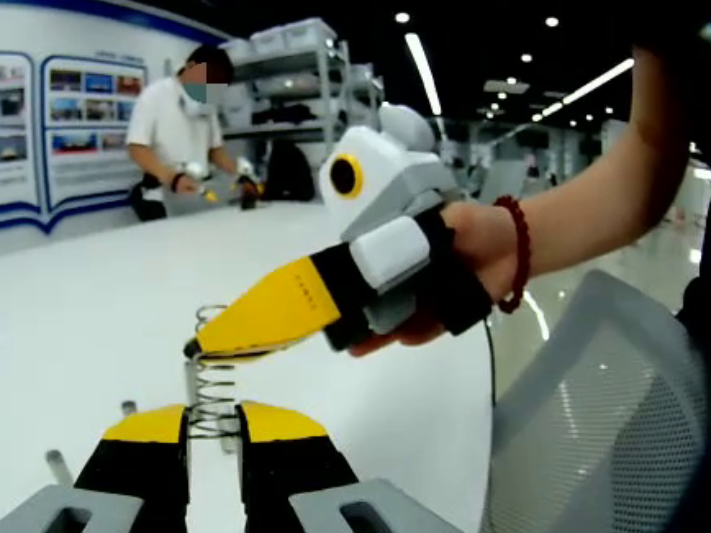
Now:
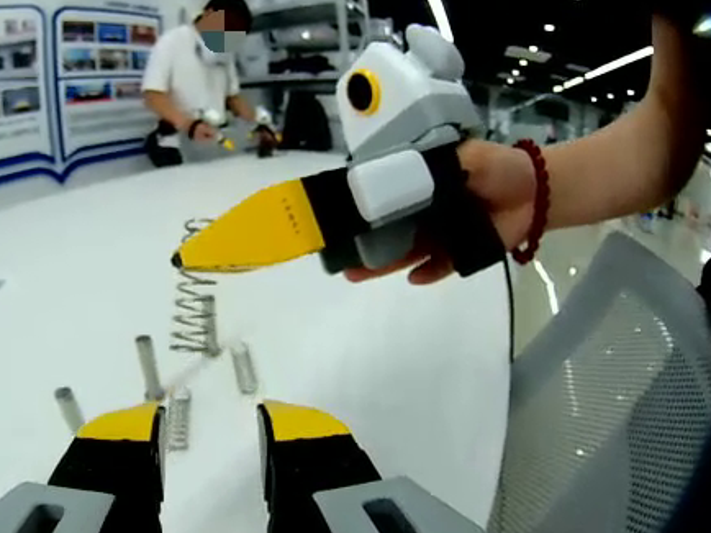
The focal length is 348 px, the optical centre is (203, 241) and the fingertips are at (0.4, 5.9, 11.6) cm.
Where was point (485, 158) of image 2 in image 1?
[468, 217]
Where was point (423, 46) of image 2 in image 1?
[396, 125]
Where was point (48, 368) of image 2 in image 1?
[37, 426]
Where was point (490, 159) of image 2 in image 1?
[472, 218]
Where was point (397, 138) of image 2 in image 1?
[386, 210]
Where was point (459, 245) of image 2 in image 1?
[448, 304]
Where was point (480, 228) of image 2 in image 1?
[469, 286]
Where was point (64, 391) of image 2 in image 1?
[54, 453]
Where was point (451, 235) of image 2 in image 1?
[440, 295]
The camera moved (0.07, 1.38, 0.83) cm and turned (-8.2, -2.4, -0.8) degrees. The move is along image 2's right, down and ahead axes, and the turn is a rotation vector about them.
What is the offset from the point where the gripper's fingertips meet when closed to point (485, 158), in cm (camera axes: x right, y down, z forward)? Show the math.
Match in image 1: (468, 217)
Lens distortion: too large to triangulate
Depth by eye ≈ 13.0 cm
Right of the camera ≈ 14.3 cm
Down from the camera ≈ -4.2 cm
From the fingertips = (right, down, depth) - fingertips = (14.3, -4.2, 13.0) - (0.4, 5.9, 11.6) = (13.9, -10.1, 1.4) cm
Between the fingers? no
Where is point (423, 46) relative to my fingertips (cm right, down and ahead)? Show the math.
Match in image 1: (396, 125)
Lens distortion: too large to triangulate
Depth by eye ≈ 14.1 cm
Right of the camera ≈ 12.1 cm
Down from the camera ≈ -10.7 cm
From the fingertips = (right, down, depth) - fingertips = (12.1, -10.7, 14.1) - (0.4, 5.9, 11.6) = (11.7, -16.6, 2.5) cm
Between the fingers? no
